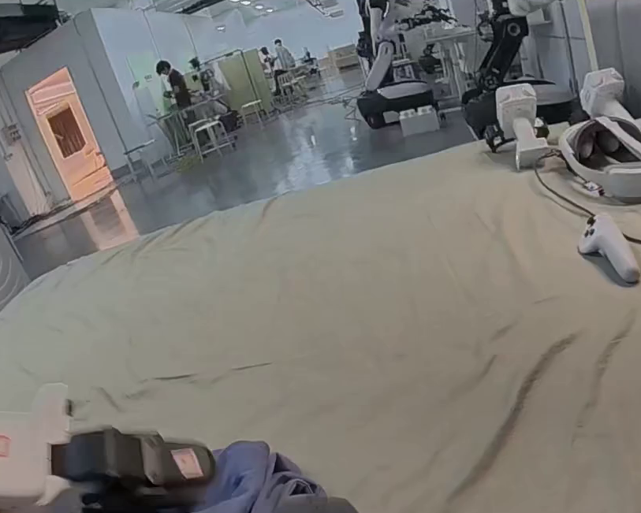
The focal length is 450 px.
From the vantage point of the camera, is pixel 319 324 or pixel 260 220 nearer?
pixel 319 324

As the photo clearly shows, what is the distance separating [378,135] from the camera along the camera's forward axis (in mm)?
3977

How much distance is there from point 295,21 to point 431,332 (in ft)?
24.841

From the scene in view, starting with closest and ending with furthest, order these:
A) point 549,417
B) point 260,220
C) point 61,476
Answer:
point 61,476
point 549,417
point 260,220

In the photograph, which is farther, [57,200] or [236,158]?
[57,200]

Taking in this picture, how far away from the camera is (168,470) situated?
0.264 metres

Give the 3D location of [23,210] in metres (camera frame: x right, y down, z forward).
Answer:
(-5.210, -0.939, 6.773)

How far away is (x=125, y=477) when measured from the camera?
0.238 metres

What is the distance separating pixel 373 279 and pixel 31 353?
73.5 cm

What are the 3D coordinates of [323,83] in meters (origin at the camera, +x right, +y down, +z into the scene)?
(0.049, -2.757, 6.840)

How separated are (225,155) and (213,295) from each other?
5.101 meters

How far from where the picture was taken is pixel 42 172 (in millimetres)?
7070

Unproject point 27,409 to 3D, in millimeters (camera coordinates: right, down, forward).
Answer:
(-489, 241, 609)

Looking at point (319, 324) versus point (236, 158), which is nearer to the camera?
point (319, 324)

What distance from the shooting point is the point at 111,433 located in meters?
0.253

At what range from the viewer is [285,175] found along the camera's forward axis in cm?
369.1

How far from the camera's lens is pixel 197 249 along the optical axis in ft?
3.385

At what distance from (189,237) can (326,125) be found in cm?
430.0

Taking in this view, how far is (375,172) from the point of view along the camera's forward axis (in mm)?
1179

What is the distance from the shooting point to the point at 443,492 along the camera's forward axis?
1.058 ft

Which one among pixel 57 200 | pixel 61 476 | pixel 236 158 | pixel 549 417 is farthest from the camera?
pixel 57 200

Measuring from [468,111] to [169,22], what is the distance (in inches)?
254.48

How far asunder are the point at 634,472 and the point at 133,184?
6729mm
